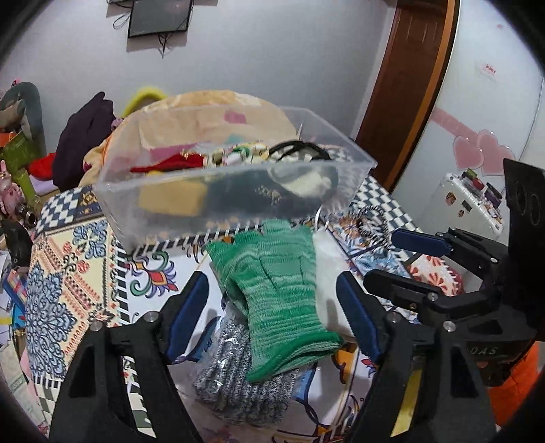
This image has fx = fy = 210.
nearer the camera, the grey speckled glove located at (238, 385) or the spot at (156, 259) ... The grey speckled glove located at (238, 385).
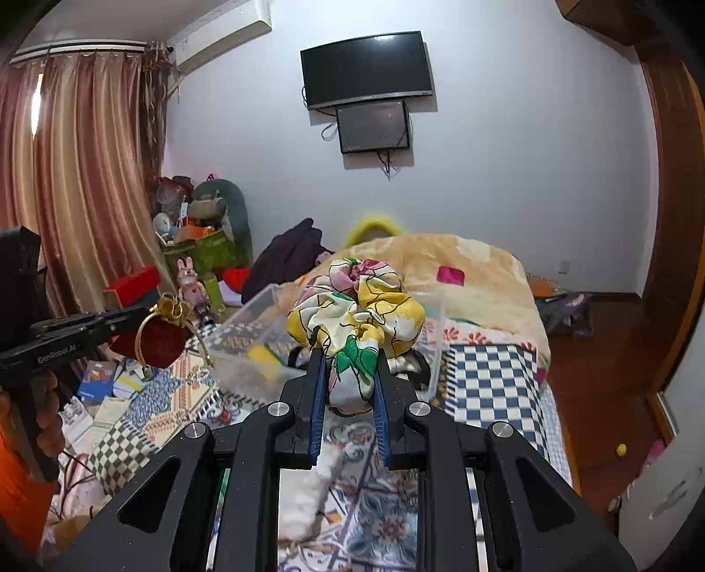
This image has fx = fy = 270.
nearer the camera, the spot at (144, 309) or the bin located at (247, 339) ... The spot at (144, 309).
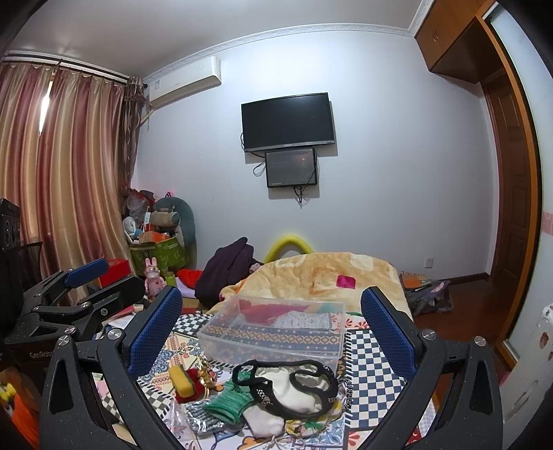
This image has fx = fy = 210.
nearer the camera, the beige quilt located at (328, 277) or the spot at (152, 372) ... The spot at (152, 372).
